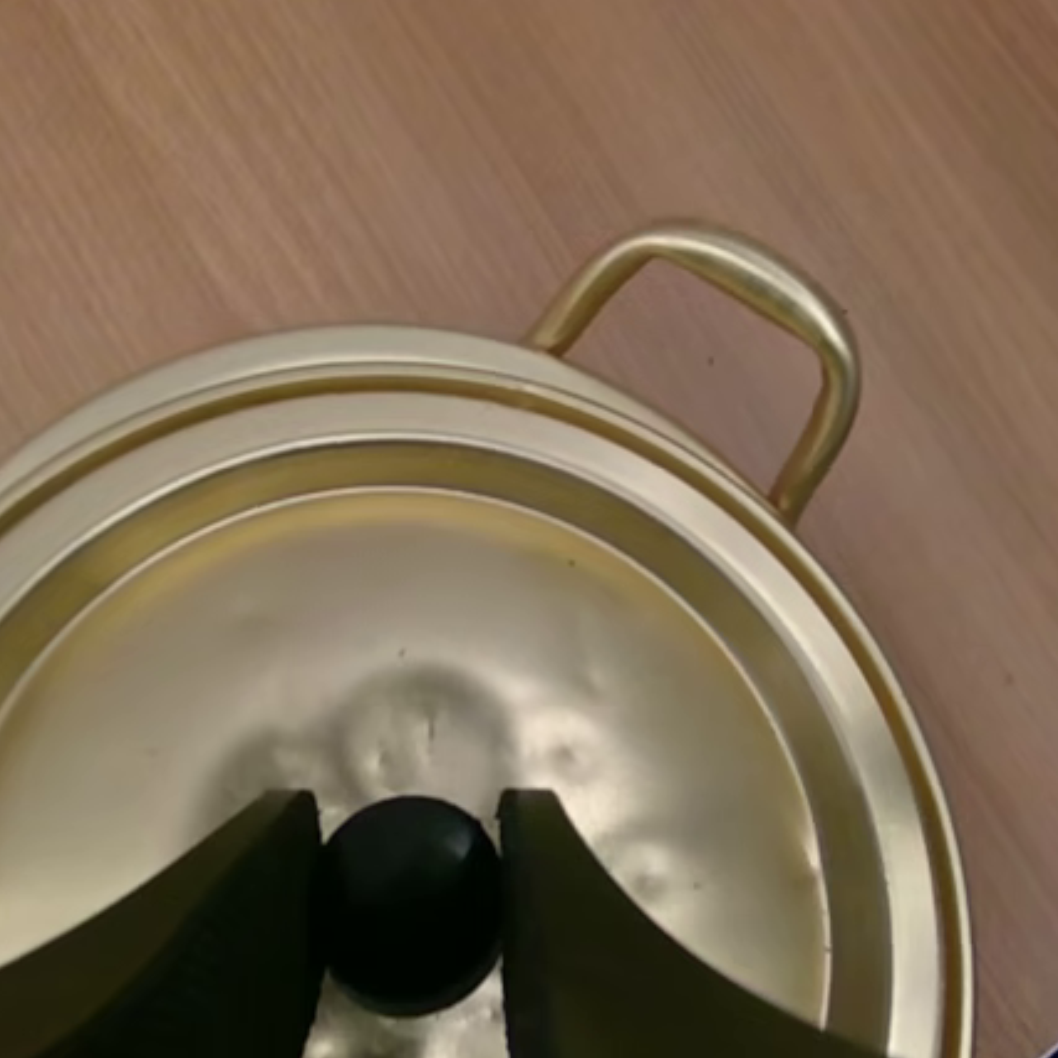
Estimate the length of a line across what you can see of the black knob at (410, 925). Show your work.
Real size ≈ 2.7 cm
Edge pixels: (410, 796), (410, 1017)
Apparent size = 1017 − 796 = 221 px
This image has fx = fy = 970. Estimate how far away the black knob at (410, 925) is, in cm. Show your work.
Depth = focal length × real size / apparent size = 970 × 2.7 / 221 = 11.9 cm
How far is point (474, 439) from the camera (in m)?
0.16
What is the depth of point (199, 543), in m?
0.15
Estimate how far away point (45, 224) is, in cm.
23.1
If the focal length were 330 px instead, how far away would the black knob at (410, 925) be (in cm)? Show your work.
Depth = focal length × real size / apparent size = 330 × 2.7 / 221 = 4.0 cm
